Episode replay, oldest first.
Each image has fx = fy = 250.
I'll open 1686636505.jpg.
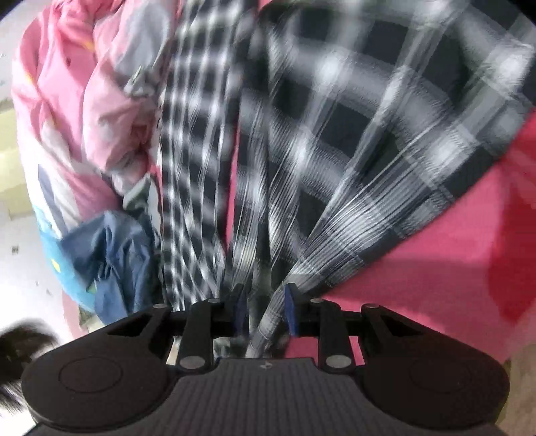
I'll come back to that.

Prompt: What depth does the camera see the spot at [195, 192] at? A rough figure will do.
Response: That's 32 cm.

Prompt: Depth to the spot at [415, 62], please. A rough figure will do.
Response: It's about 9 cm away.

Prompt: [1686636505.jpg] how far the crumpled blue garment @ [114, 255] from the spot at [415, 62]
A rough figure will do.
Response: That's roughly 69 cm.

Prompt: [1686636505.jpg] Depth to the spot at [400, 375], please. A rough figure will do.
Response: That's 5 cm.

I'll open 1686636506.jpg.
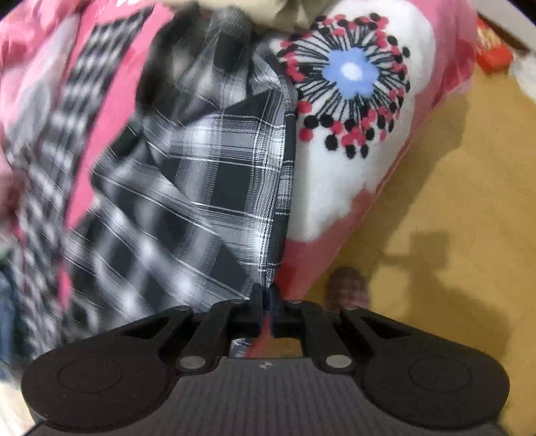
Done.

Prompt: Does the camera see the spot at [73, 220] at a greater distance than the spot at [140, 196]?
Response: yes

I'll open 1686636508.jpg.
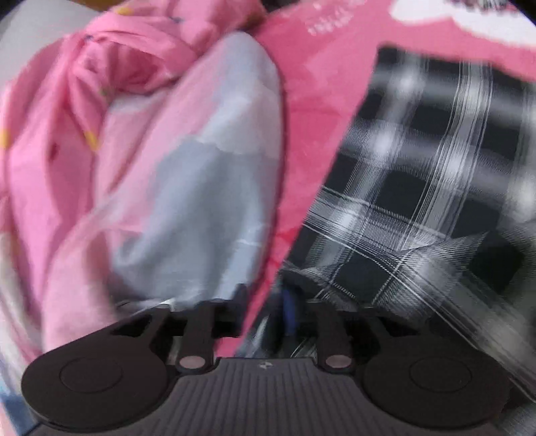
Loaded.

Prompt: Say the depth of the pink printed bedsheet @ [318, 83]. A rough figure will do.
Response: Its depth is about 22 cm.

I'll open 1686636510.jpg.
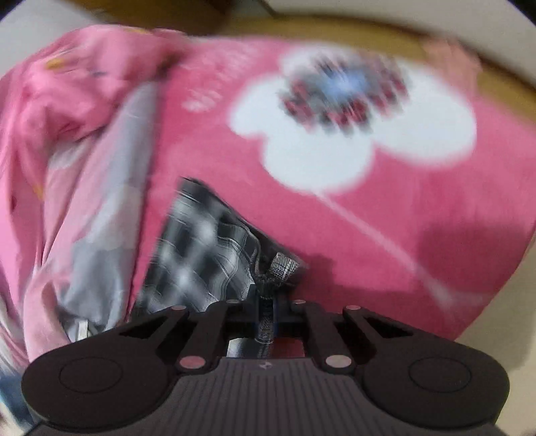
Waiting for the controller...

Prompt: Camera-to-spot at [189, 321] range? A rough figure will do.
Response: Looks like 8 cm.

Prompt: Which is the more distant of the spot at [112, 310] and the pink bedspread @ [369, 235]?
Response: My answer is the spot at [112, 310].

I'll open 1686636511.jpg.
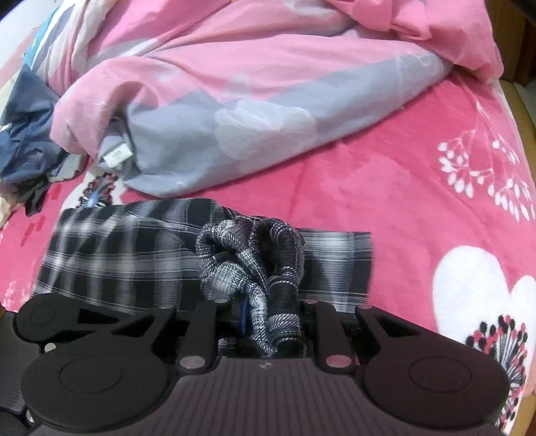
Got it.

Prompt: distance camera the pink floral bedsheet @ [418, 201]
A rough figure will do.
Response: About 21 cm from the camera.

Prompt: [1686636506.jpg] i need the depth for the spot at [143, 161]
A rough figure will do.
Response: 20 cm from the camera.

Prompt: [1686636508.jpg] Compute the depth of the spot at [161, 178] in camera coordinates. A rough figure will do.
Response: Estimated at 20 cm.

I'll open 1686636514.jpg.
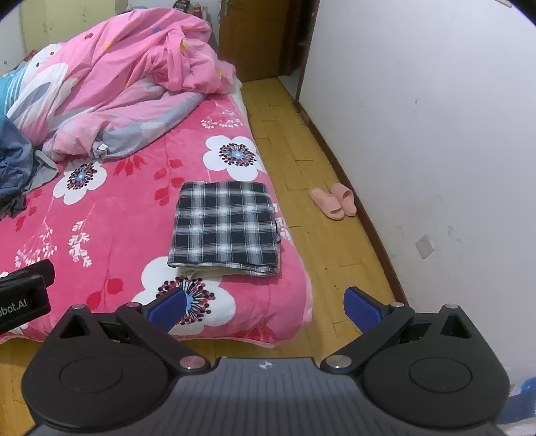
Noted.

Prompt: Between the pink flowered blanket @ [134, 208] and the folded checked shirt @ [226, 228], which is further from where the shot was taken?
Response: Farther: the pink flowered blanket

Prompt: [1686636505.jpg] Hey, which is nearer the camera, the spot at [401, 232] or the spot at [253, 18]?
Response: Closer: the spot at [401, 232]

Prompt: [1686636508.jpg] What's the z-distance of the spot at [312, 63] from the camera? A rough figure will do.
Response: Approximately 24 cm.

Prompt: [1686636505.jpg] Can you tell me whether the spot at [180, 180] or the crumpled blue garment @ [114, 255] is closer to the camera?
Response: the spot at [180, 180]

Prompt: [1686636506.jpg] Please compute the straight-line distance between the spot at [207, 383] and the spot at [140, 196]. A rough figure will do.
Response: Around 19 cm, point to point.

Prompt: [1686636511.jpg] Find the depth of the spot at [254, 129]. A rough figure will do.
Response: Estimated at 24 cm.

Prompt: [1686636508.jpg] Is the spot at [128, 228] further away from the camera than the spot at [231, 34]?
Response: no

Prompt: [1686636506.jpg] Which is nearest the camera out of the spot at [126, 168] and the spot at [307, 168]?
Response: The spot at [307, 168] is in front.

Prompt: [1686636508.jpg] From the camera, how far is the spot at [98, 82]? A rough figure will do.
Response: Around 30 cm.

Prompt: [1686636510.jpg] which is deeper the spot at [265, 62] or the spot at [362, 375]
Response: The spot at [265, 62] is further.

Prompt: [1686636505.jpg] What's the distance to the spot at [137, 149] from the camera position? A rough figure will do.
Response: 49 cm, roughly.

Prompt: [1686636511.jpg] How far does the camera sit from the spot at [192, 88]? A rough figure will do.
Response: The camera is 25 cm from the spot at [192, 88].

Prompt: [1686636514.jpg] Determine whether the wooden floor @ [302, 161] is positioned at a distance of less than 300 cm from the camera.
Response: yes

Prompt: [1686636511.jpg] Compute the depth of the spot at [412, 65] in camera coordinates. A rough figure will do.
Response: Close to 25 cm.

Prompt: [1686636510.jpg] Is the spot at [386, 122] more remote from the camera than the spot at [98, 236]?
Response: no

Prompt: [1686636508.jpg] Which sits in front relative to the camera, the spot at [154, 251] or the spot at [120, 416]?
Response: I'd say the spot at [120, 416].

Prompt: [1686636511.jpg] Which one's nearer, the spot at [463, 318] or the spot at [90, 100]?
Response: The closer one is the spot at [463, 318].

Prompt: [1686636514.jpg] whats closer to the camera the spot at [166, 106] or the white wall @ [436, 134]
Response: The white wall @ [436, 134] is closer.

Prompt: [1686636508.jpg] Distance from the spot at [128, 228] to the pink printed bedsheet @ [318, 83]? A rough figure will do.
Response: Straight line: 23 cm.

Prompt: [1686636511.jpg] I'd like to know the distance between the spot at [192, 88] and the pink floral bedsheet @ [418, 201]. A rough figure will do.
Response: Best guess: 28 cm.

